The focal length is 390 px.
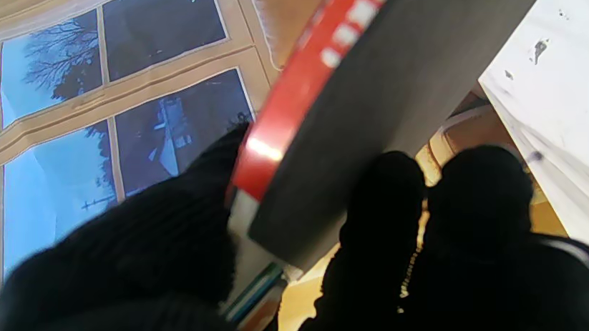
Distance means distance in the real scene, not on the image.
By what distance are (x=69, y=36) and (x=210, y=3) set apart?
11.19 inches

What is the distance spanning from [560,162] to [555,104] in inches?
2.07

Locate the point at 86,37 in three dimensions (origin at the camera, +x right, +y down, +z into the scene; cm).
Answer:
(-38.4, -23.4, 74.1)

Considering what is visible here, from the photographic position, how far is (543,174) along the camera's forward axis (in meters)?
0.369

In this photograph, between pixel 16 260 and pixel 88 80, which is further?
pixel 88 80

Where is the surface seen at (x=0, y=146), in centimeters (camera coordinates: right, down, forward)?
(-50.2, -3.1, 65.9)

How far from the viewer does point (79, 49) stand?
0.727 m

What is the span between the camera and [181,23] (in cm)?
69.7

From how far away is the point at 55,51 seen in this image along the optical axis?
0.744 m

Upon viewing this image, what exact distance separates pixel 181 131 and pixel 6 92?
398mm

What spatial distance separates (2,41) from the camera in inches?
31.40

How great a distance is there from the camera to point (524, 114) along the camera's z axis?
0.369 meters

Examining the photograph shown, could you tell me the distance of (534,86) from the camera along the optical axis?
34.0 centimetres

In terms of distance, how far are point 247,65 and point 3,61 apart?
51.9 cm

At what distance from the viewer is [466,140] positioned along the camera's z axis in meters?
0.486

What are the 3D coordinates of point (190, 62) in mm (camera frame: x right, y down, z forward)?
(-169, -164, 646)

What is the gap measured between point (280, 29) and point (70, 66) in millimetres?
389

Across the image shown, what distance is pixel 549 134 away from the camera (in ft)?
1.117

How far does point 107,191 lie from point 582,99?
555 millimetres
